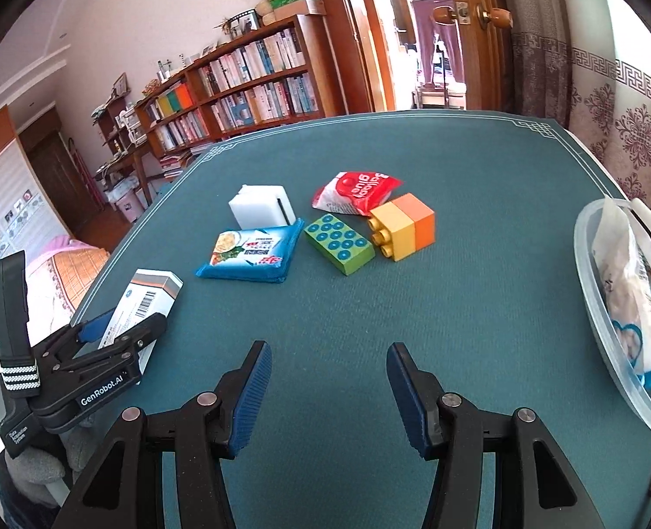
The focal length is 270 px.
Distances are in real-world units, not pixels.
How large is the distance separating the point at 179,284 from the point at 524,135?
49.9cm

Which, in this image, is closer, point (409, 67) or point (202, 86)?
point (202, 86)

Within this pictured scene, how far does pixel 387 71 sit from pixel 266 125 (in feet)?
4.674

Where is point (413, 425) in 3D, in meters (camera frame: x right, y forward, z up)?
(0.029, 0.073, -0.052)

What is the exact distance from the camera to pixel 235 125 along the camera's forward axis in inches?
55.46

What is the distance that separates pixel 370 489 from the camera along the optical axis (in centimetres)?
10.1

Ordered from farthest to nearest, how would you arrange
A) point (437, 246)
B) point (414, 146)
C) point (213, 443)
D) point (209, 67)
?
1. point (209, 67)
2. point (414, 146)
3. point (437, 246)
4. point (213, 443)

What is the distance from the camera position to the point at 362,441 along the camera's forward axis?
12.2cm

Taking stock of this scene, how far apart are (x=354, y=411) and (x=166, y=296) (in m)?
0.176

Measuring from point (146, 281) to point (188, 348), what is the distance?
7.8cm

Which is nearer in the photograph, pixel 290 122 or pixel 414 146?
pixel 414 146

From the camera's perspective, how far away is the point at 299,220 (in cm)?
23.5

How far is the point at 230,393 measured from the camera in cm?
7.8

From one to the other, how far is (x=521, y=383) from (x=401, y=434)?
7.7 centimetres

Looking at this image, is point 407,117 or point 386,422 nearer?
point 386,422

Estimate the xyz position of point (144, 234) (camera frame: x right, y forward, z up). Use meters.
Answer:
(-0.299, 0.371, 0.053)

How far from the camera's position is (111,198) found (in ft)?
7.248

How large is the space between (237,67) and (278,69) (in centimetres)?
27.2

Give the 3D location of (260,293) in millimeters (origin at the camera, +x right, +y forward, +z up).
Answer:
(-53, 215, -23)

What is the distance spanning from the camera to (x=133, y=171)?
2.363m

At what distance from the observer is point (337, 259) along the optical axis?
19.8cm

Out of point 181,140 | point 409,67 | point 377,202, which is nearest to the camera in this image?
point 377,202

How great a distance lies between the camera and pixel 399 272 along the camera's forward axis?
194 mm
